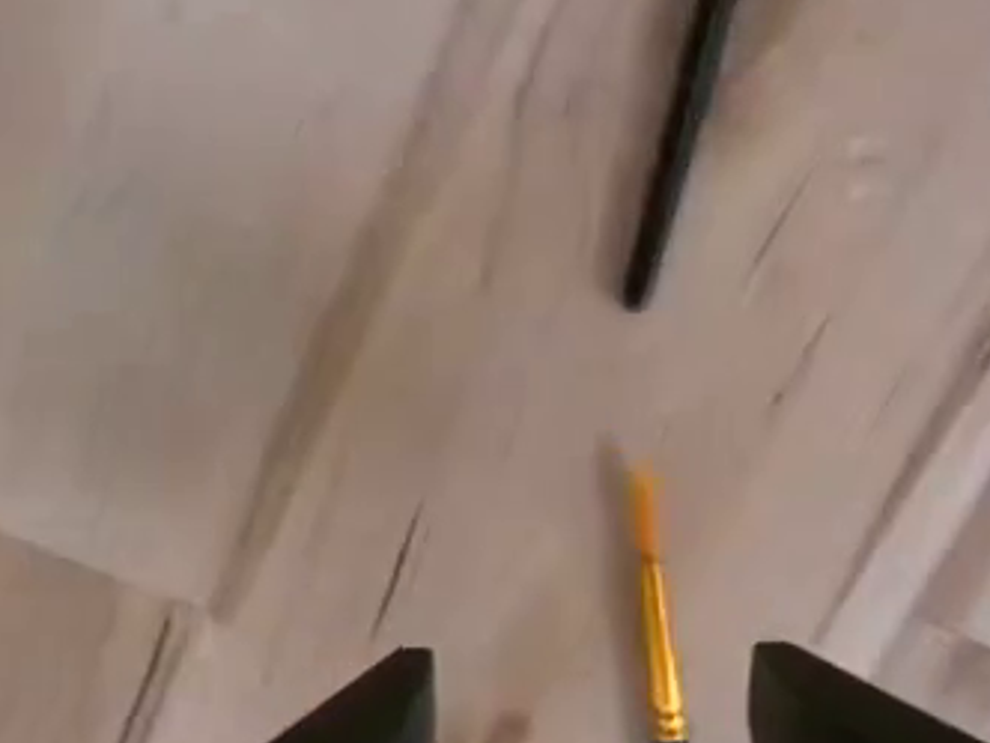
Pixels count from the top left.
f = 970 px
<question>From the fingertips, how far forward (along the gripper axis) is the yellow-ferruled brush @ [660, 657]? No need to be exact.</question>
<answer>1 inch.</answer>
